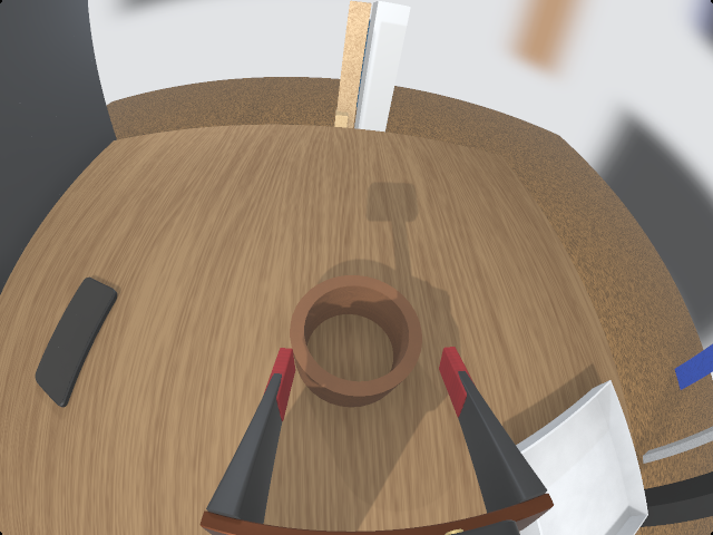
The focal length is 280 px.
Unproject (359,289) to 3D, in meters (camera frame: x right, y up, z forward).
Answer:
(0.002, -0.017, 0.220)

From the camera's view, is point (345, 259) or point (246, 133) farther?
point (246, 133)

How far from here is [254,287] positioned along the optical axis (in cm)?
25.8

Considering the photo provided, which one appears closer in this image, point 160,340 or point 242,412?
point 242,412

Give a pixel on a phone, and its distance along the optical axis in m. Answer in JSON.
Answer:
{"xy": [74, 339], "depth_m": 0.173}

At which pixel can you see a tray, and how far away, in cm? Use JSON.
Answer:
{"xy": [579, 460], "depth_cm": 16.7}

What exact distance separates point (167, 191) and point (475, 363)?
453 millimetres

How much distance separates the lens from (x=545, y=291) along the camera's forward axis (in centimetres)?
30.3

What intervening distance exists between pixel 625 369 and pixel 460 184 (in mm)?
1989

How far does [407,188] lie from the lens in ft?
1.277

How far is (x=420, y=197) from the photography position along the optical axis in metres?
0.380

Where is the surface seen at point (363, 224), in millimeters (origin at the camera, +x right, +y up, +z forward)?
(9, 52, 330)

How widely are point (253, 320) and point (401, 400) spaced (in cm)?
14.8

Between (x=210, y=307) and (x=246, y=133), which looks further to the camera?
(x=246, y=133)

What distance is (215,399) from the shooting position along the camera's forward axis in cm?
18.7

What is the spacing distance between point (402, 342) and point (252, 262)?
0.564ft

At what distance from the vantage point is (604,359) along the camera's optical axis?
0.246m

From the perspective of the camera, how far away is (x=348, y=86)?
116.8 centimetres

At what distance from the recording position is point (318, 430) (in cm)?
18.6
